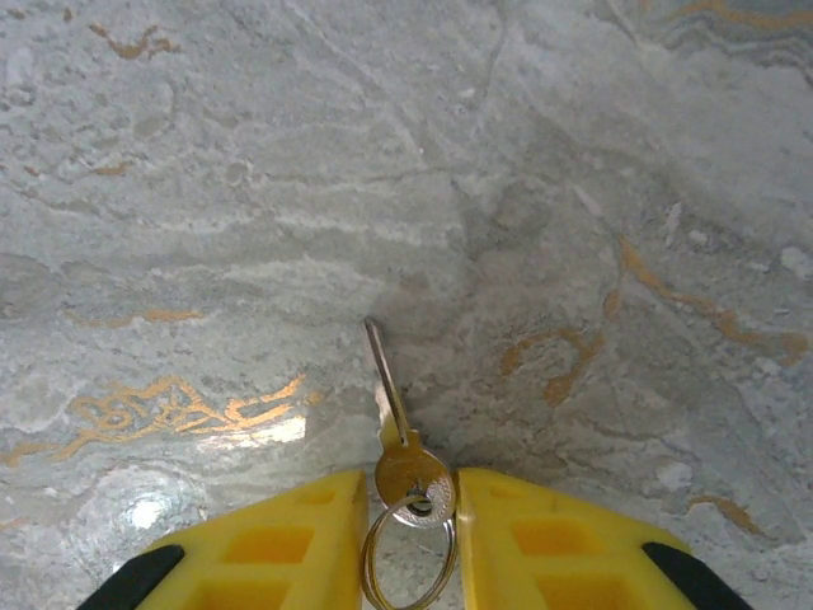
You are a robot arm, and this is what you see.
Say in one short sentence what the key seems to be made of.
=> The key seems to be made of metal.
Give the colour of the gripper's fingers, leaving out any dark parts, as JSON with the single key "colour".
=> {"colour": "yellow"}
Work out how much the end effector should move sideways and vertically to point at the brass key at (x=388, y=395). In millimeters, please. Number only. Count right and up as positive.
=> -5, +18
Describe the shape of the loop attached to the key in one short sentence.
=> The loop is a thin circular ring.
